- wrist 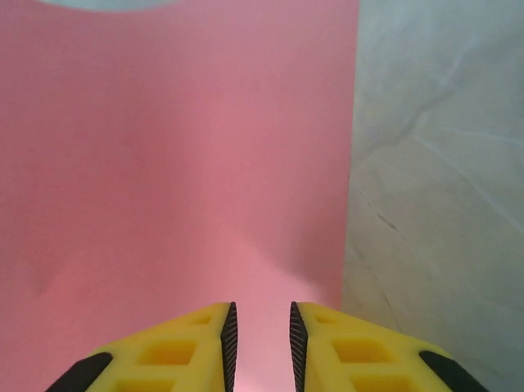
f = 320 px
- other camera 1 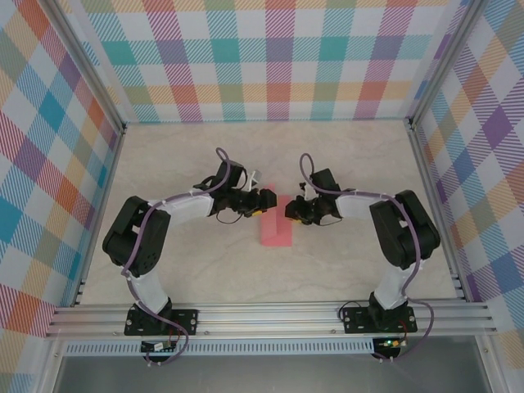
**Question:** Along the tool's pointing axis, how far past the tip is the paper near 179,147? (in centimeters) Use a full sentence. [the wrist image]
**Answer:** The remaining forward travel before the fingers are even with the paper near 179,147 is 2.9 cm.

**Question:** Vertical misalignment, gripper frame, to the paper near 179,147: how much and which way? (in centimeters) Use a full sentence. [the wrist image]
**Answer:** From the hand camera's perspective, the paper near 179,147 is offset from the gripper centerline by 4.2 cm up.

